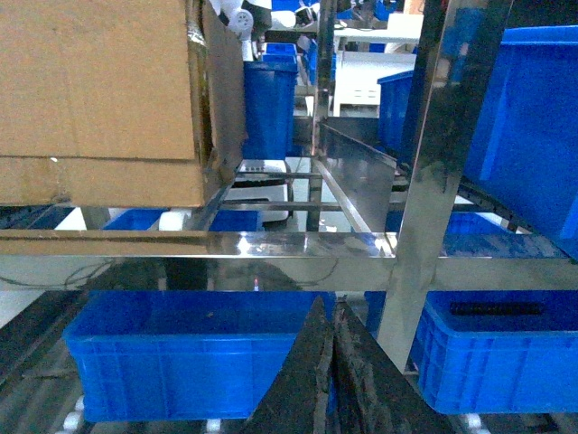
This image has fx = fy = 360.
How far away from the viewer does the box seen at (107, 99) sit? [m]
0.318 m
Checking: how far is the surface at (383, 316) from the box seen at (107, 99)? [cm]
31.3 cm
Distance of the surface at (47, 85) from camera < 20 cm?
no
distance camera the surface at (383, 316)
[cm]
33.3 cm
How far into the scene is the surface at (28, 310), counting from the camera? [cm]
83.3 cm
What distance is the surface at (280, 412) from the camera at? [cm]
6.2 cm
